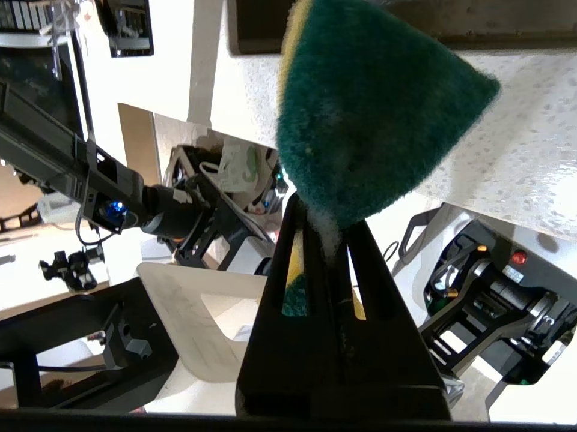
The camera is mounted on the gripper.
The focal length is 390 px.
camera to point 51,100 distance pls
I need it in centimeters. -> 126.4 centimetres
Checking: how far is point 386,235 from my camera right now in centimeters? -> 116.7 centimetres
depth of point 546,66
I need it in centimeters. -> 20.7 centimetres
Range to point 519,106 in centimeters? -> 22.3 centimetres
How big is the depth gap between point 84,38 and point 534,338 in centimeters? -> 19.6 centimetres
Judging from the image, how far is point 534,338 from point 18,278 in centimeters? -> 336.2 centimetres
